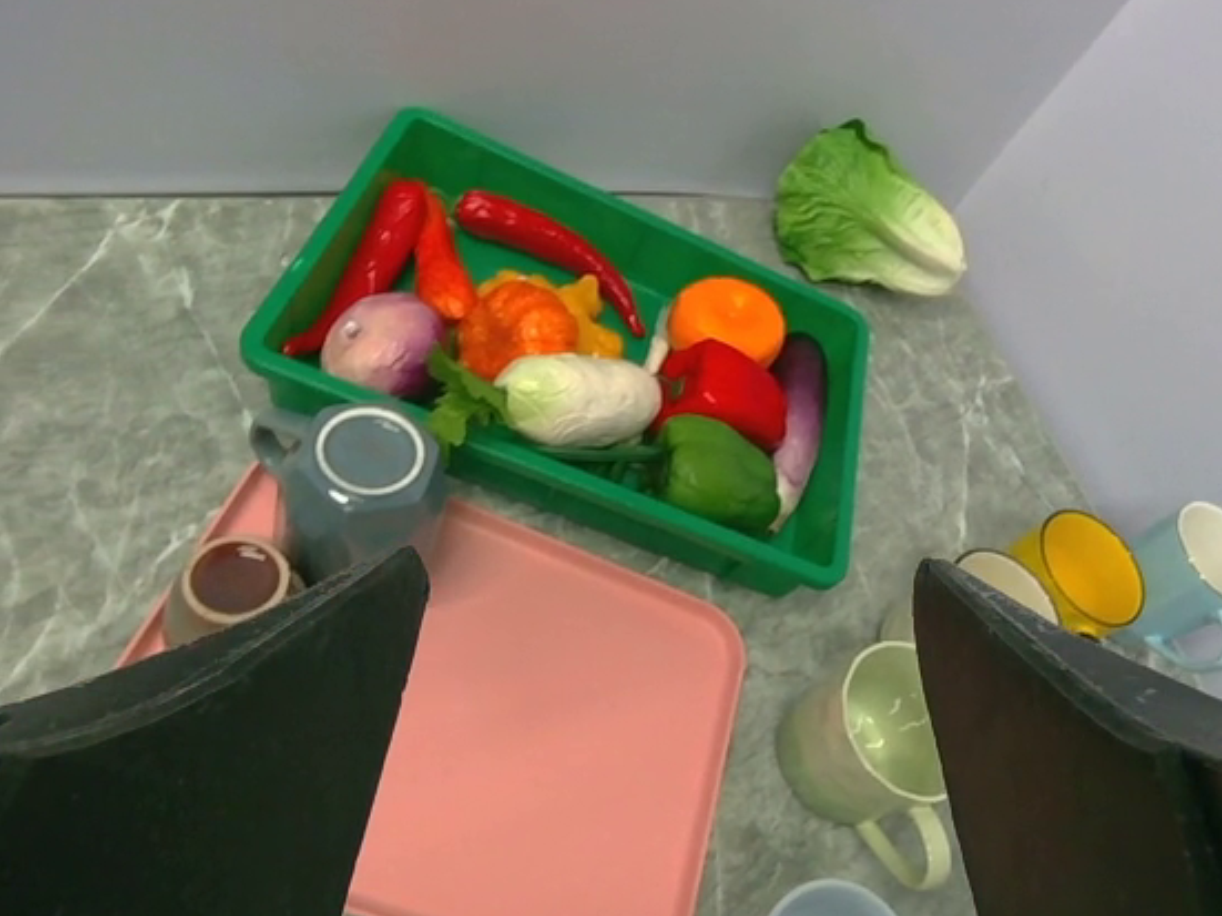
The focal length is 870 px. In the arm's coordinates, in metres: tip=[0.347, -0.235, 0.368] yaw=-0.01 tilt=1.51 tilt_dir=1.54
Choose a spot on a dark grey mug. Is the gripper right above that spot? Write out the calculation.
Dark grey mug: pixel (360, 477)
Going straight down, the gripper lands at: (398, 899)
Error right in the picture ≈ -0.063 m
Error up in the picture ≈ 0.149 m
Picture right, in the arm's axes = (cos(yaw), sin(yaw)) = (cos(-0.01), sin(-0.01)) = (1.000, -0.010)
Picture up, in the arm's axes = (-sin(yaw), cos(yaw)) = (0.010, 1.000)
Move = error right × picture right + error up × picture up = -0.063 × (1.000, -0.010) + 0.149 × (0.010, 1.000) = (-0.062, 0.150) m
New position = tip + move = (0.347, -0.235) + (-0.062, 0.150) = (0.285, -0.085) m
Length of the move = √((-0.062)² + 0.150²) = 0.162 m
Lined up (within 0.02 m)? 0.162 ≥ 0.02, so no
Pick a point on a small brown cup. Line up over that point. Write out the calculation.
Small brown cup: pixel (233, 582)
Going straight down, the gripper lands at: (398, 899)
Error right in the picture ≈ -0.102 m
Error up in the picture ≈ 0.102 m
Picture right, in the arm's axes = (cos(yaw), sin(yaw)) = (cos(-0.01), sin(-0.01)) = (1.000, -0.010)
Picture up, in the arm's axes = (-sin(yaw), cos(yaw)) = (0.010, 1.000)
Move = error right × picture right + error up × picture up = -0.102 × (1.000, -0.010) + 0.102 × (0.010, 1.000) = (-0.101, 0.103) m
New position = tip + move = (0.347, -0.235) + (-0.101, 0.103) = (0.246, -0.132) m
Length of the move = √((-0.101)² + 0.103²) = 0.144 m
Lined up before moving (within 0.02 m)? 0.144 ≥ 0.02, so no
